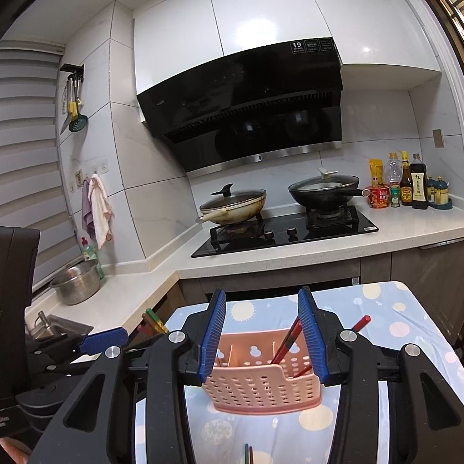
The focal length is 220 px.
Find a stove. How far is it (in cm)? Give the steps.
Position in the image: (310, 226)
Edge pixels: (210, 238), (365, 216)
Apparent span = sqrt((365 - 210)**2 + (238 - 216)**2) = 157 px
Physical span ~ 70.8 cm
Distance = focal length * physical span / apparent span = 220 * 70.8 / 157 = 99.2 cm
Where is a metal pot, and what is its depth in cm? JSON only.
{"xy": [235, 207], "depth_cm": 90.3}
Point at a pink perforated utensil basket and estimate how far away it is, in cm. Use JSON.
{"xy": [245, 384], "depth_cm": 24.9}
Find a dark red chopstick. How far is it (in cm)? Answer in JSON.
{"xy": [366, 319], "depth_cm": 19.8}
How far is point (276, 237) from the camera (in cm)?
90.5
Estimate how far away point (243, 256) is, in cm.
79.9
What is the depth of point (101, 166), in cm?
71.6
